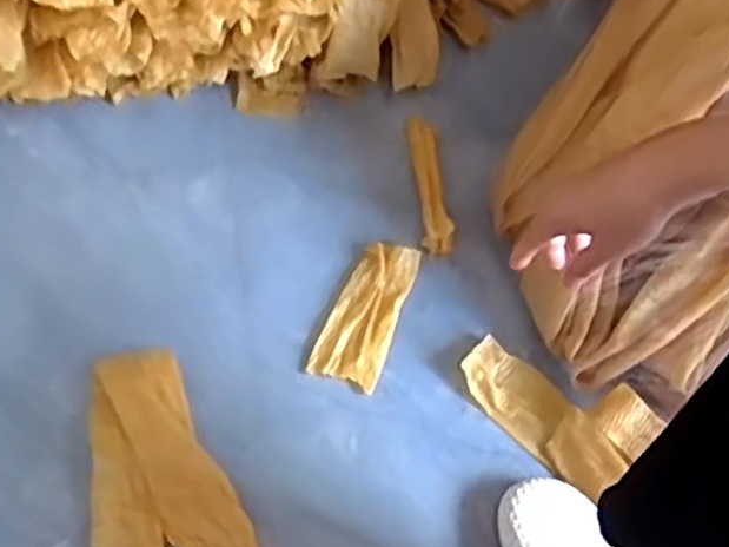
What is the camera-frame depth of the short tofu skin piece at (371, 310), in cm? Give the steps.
Edges: (389, 243), (339, 380)
Real size across the view ≈ 14.5 cm
Size in the image = √((389 − 339)² + (380 − 243)²) = 146 px
Focal length ≈ 820 px
Distance from the camera = focal length × real size ÷ size in the image = 820 × 14.5 ÷ 146 = 81.4 cm
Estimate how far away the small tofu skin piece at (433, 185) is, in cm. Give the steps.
Edges: (419, 116), (441, 256)
Real size across the view ≈ 15.5 cm
Size in the image = √((441 − 419)² + (256 − 116)²) = 142 px
Distance from the camera = focal length × real size ÷ size in the image = 820 × 15.5 ÷ 142 = 89.5 cm
